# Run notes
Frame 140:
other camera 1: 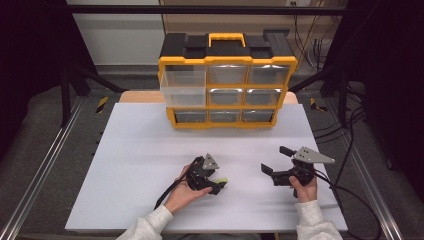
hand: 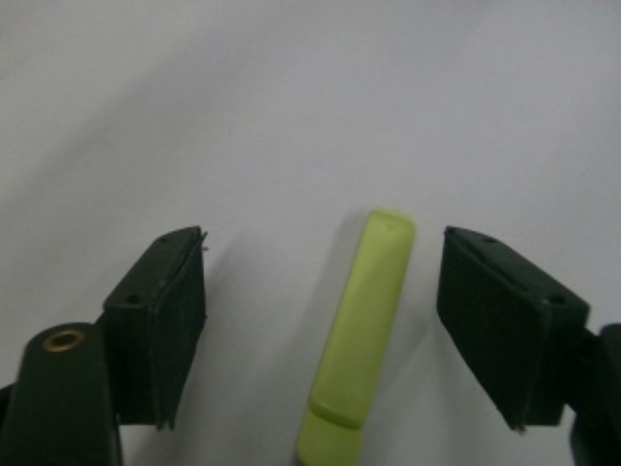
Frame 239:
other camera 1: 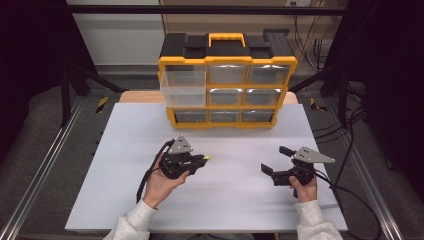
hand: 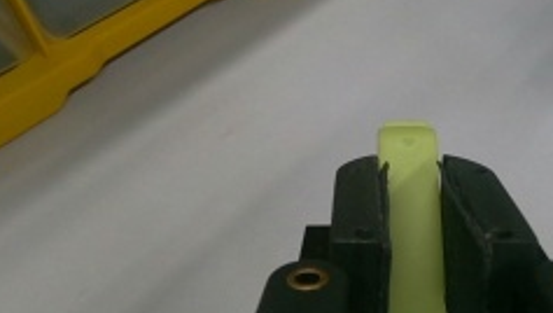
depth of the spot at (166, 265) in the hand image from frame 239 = 22.9 cm
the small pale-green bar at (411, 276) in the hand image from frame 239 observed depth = 8.4 cm
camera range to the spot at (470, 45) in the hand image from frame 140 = 15.9 cm
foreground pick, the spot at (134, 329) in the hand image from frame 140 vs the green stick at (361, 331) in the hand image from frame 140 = the spot at (134, 329) in the hand image from frame 140
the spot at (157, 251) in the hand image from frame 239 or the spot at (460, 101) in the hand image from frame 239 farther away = the spot at (460, 101) in the hand image from frame 239
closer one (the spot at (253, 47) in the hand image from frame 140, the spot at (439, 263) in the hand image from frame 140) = the spot at (439, 263) in the hand image from frame 140
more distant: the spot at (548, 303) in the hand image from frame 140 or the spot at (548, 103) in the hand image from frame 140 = the spot at (548, 103) in the hand image from frame 140
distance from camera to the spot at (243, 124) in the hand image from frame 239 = 27.5 cm
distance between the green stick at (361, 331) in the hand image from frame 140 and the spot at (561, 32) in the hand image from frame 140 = 14.4 cm
